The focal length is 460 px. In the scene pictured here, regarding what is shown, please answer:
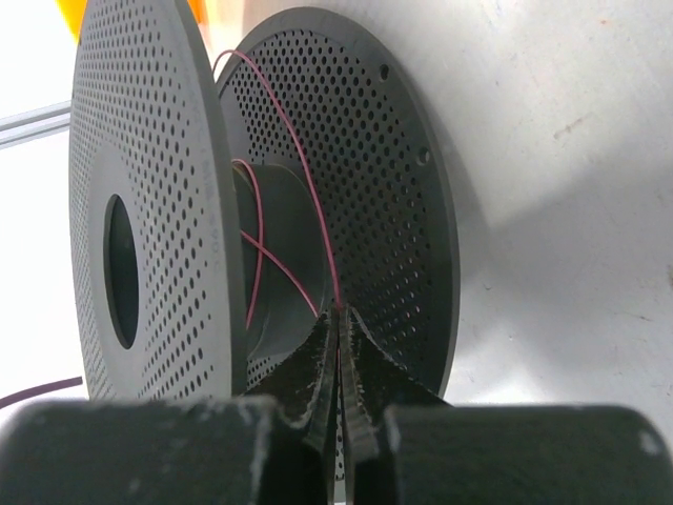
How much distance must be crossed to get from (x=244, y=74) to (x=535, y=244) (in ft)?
0.53

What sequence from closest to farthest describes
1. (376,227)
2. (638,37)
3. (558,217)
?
(638,37) < (558,217) < (376,227)

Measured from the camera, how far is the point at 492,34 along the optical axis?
10.1 cm

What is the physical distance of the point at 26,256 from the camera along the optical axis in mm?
648

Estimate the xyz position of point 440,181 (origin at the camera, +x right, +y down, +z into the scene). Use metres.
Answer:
(0.030, -0.021, 0.131)

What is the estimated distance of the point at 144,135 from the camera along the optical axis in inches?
4.83

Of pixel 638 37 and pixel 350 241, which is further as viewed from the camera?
pixel 350 241

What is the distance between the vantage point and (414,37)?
0.12 meters

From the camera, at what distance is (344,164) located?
16.4cm

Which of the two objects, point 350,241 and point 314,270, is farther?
point 314,270

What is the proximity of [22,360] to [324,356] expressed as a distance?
0.70 m

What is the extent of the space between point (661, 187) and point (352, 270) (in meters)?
0.10

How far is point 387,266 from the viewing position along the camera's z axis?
0.16 m

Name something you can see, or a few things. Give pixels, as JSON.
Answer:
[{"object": "cable", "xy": [308, 176]}, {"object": "flanges", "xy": [162, 179]}]

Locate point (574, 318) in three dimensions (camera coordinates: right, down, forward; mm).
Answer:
(60, 17, 113)

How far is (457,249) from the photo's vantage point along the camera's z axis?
0.442 feet

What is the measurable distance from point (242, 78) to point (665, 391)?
0.20m

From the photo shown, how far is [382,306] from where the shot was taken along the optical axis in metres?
0.16
